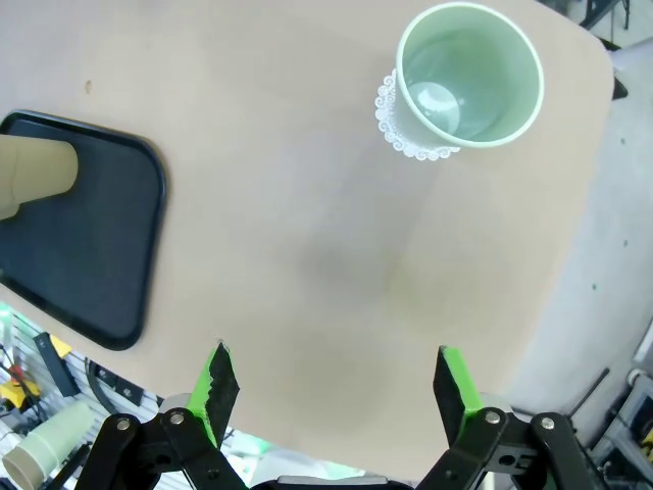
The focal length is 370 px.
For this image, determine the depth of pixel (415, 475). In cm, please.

42.1 cm.

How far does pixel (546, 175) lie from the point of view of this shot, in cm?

32.9 cm.

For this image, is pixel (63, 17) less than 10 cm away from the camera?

No.

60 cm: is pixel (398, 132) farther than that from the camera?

No.

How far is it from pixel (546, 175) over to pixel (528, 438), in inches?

12.7 in.

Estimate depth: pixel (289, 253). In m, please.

0.370 m.

